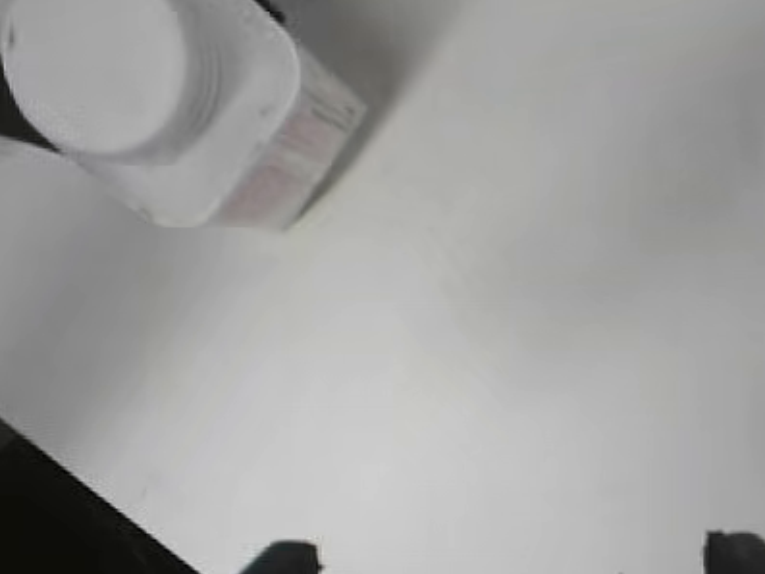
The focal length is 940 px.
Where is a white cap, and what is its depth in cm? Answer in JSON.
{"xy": [106, 66], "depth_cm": 19.2}
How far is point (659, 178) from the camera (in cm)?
31.2
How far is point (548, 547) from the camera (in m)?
0.33
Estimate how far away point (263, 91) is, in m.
0.22
